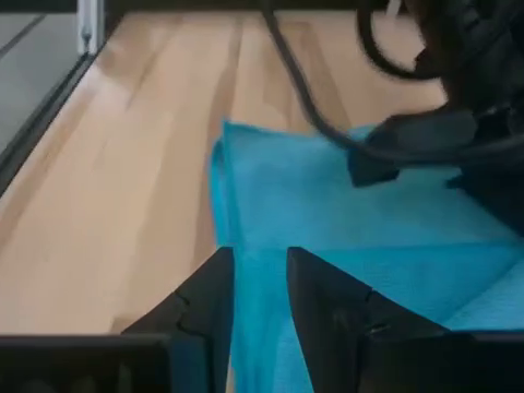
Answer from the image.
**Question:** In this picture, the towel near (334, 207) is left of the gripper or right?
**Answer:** Right

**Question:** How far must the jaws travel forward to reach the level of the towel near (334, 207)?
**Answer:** Approximately 9.3cm

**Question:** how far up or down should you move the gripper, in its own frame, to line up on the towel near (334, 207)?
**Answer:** 2.1cm down

